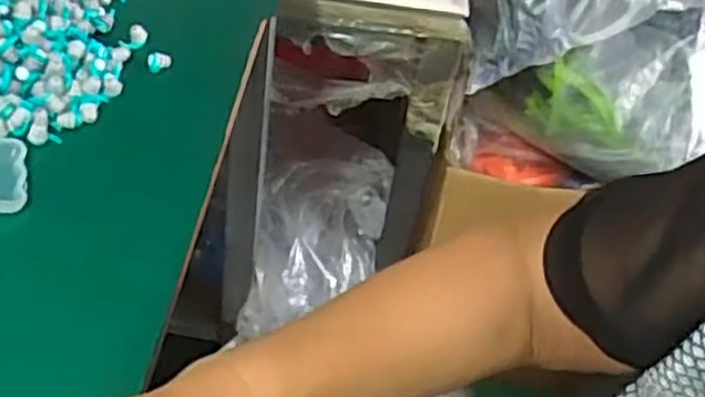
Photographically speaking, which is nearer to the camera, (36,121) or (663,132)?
(36,121)

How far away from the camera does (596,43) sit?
882 millimetres

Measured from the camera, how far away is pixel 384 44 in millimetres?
827

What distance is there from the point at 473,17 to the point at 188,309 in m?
0.586

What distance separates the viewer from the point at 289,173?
104.5 cm

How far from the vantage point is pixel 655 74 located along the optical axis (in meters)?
0.910

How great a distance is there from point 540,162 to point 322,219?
0.287 metres

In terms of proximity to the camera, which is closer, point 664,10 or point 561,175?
point 664,10

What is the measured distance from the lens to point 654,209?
34.8 cm

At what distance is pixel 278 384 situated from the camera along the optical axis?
319 mm

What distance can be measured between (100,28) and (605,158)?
61.0cm

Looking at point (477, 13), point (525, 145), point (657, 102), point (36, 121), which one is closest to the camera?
point (36, 121)

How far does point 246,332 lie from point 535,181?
41.5 centimetres

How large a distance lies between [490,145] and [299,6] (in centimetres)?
33.1

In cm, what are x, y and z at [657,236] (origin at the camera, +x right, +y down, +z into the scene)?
(12.4, 1.5, 33.6)

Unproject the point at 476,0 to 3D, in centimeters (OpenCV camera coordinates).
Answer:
(12.6, -20.4, 81.7)

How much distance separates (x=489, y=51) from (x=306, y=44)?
0.621 ft

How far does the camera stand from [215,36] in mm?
819

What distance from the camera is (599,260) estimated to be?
35.6cm

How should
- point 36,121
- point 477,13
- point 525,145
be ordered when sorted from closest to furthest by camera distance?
point 36,121, point 477,13, point 525,145

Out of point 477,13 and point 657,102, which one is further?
point 657,102

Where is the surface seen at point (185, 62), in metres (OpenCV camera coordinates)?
(-0.177, -0.144, 0.832)

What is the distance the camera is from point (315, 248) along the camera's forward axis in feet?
3.424
